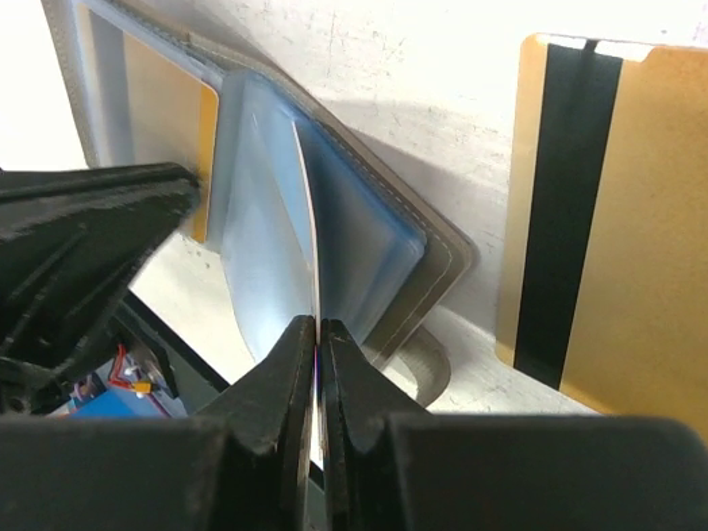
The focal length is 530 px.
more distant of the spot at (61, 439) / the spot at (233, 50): spot at (233, 50)
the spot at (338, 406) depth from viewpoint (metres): 0.085
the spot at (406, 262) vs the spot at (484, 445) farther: spot at (406, 262)
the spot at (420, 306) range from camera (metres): 0.153
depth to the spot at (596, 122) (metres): 0.095
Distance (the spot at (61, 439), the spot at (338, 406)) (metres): 0.057
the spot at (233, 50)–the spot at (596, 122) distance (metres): 0.105
